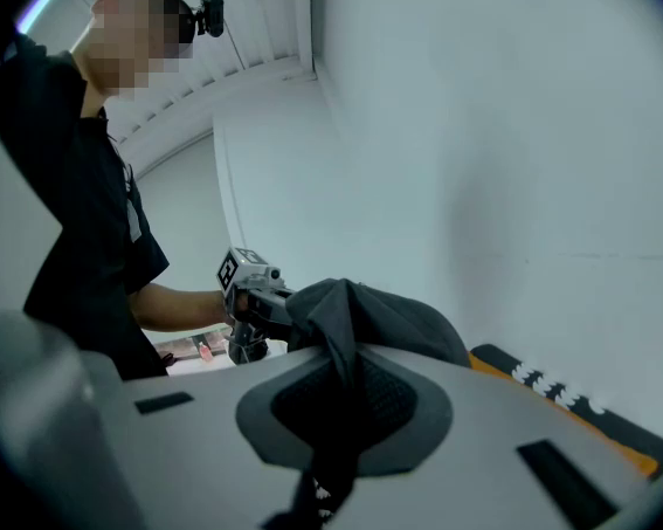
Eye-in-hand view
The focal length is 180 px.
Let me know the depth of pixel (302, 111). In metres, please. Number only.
1.119
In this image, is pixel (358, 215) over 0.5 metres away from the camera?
yep
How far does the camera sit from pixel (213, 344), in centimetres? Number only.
144.1
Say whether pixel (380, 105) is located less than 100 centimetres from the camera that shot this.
yep
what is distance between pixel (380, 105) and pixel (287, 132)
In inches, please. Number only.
33.2
